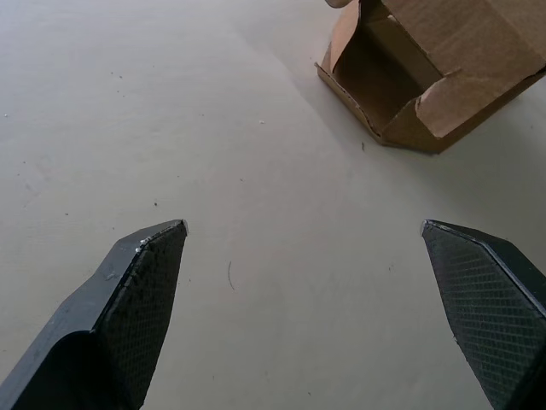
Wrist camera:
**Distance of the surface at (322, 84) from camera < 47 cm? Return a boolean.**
True

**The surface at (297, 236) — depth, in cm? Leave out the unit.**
14.4

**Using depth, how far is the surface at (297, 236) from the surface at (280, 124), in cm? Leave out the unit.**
6.0

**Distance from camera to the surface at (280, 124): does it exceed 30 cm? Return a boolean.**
False

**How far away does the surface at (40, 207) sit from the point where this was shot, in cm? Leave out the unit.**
12.3

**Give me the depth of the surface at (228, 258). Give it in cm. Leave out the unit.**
13.1

